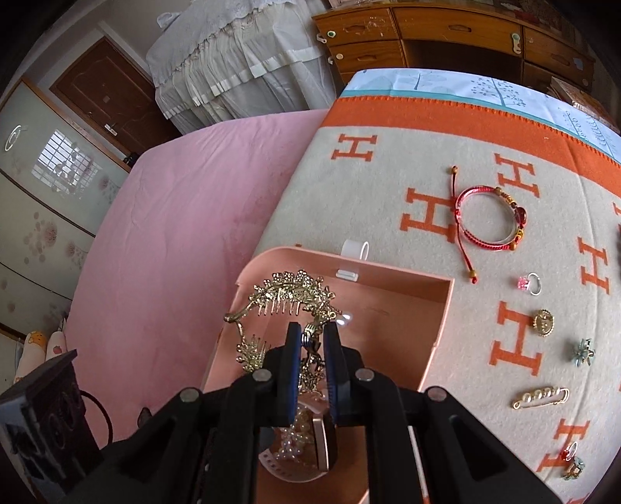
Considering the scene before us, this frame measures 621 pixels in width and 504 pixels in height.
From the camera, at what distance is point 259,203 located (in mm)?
451

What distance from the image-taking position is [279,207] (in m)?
0.238

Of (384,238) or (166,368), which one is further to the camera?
(166,368)

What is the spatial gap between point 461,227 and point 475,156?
8.9 centimetres

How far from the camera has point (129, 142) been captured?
1.892 m

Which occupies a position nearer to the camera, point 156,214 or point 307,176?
point 307,176

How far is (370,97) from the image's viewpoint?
0.255m

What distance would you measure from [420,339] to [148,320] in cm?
60.2

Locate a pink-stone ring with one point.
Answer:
(529, 283)

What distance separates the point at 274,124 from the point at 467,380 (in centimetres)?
65.8

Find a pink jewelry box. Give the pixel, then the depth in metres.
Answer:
[408, 310], 0.148 metres

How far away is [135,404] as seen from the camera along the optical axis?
0.414 metres

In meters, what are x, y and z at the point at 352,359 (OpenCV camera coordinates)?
(0.016, 0.037, 0.089)

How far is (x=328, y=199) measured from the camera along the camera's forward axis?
0.216 m

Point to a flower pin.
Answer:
(584, 351)

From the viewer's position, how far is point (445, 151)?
18.4cm

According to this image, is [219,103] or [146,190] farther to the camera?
[219,103]

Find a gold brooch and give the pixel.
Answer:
(543,321)

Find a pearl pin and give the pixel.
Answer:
[541, 397]

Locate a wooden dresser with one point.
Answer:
(446, 35)

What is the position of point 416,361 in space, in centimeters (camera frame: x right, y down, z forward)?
(6.8, 6.0, 13.4)

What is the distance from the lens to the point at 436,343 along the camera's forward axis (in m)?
0.096

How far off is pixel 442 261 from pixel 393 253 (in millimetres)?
38
